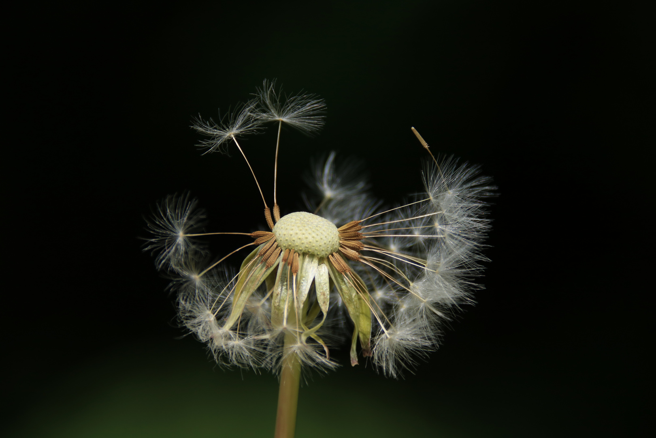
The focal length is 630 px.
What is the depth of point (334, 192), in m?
0.130
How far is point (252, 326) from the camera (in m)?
0.097
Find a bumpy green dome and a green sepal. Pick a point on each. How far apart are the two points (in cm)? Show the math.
Bumpy green dome: at (307, 234), depth ≈ 8.9 cm
Green sepal: at (350, 306), depth ≈ 9.1 cm
Difference in the image plane ≈ 1.2 cm
Depth difference = 9.1 - 8.9 = 0.2 cm
Total distance = √(difference in the image plane² + depth difference²) = √(1.2² + 0.2²) = 1.2 cm
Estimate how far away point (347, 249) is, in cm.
9.4
